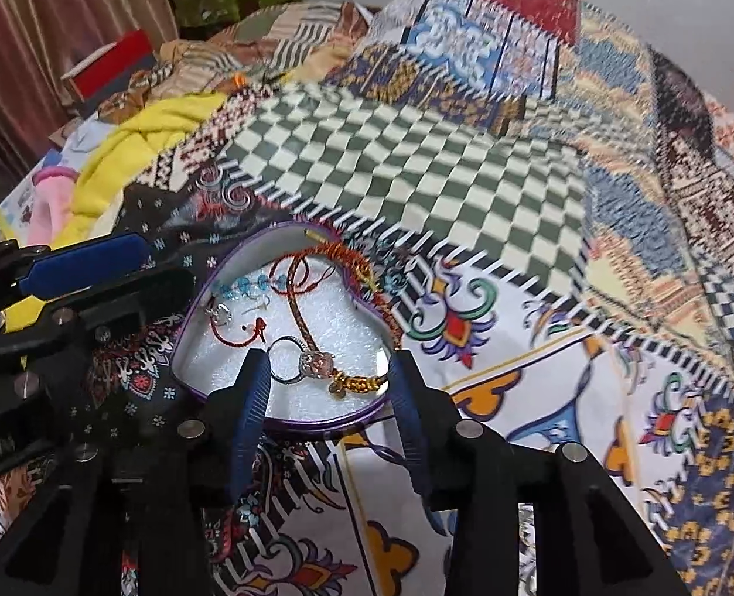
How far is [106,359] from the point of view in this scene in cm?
16.2

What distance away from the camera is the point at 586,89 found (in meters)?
0.366

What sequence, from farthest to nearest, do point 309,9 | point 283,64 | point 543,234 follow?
point 309,9 → point 283,64 → point 543,234

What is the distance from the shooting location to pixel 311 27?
0.718m

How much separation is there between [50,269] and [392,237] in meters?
0.165

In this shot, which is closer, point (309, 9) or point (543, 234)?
point (543, 234)

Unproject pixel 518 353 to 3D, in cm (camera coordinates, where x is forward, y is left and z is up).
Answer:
(15.8, -7.1, -2.7)

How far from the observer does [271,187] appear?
22.0 cm

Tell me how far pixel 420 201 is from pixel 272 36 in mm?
856

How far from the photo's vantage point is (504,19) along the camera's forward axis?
39.3cm

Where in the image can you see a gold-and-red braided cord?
[360, 383]

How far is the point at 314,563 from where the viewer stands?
0.421 feet

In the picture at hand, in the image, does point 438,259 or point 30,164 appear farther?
point 30,164

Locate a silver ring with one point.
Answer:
[287,362]

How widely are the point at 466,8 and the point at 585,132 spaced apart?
0.881 feet

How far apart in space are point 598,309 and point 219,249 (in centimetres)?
21.8

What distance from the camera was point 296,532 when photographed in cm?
13.5

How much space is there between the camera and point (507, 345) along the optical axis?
0.525 ft

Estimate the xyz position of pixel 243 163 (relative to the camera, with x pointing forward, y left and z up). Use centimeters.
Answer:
(21.9, 8.1, 9.0)

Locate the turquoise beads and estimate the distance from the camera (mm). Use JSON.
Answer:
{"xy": [243, 286], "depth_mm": 171}
